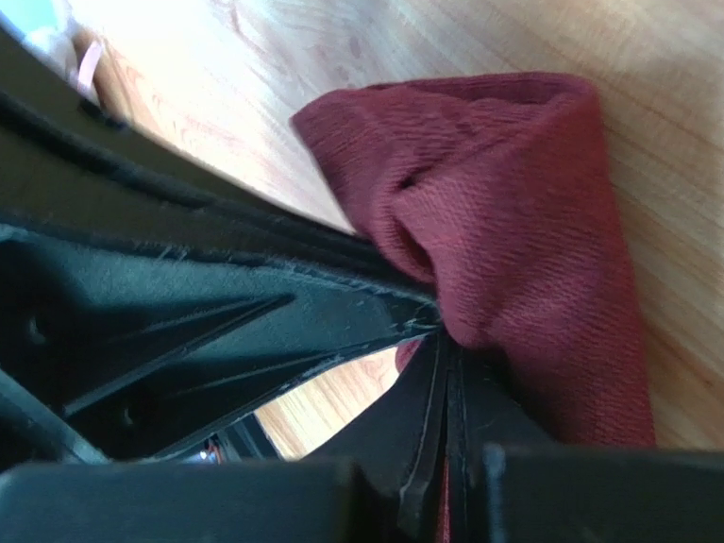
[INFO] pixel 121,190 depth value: 12 cm
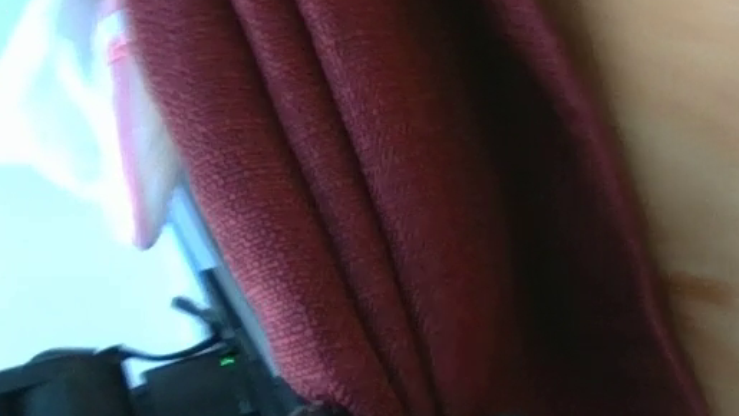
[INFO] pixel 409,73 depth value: 15 cm
